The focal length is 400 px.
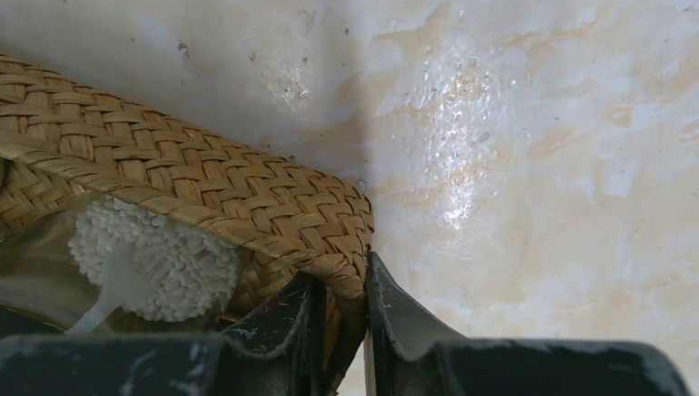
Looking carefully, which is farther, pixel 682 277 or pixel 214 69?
pixel 682 277

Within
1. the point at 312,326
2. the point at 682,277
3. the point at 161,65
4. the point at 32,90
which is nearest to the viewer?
the point at 312,326

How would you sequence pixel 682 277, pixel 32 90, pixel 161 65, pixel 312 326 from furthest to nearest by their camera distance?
pixel 682 277 > pixel 161 65 > pixel 32 90 > pixel 312 326

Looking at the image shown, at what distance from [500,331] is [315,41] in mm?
156

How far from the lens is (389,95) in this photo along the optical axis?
151 mm

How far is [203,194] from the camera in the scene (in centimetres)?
11.8

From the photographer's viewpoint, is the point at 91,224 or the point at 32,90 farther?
the point at 91,224

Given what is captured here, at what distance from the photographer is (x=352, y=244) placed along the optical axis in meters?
0.13

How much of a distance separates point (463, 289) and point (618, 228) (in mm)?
71

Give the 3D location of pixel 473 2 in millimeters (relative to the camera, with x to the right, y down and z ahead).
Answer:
(44, -68, 138)

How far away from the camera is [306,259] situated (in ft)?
0.37

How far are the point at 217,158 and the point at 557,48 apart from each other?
0.421 ft

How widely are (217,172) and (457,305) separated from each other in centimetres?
12.4

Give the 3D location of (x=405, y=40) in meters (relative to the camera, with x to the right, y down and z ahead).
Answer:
(0.020, -0.057, 0.143)

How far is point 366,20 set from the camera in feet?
0.46

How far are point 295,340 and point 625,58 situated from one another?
0.15m

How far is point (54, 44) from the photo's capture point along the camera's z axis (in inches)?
5.86

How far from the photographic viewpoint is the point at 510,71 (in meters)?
0.15

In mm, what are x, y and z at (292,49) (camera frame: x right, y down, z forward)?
(-21, -54, 146)

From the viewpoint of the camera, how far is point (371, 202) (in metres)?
0.17

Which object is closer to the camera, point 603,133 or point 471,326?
point 603,133

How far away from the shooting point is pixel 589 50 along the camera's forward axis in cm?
14.2

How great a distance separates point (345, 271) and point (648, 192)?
0.444 feet
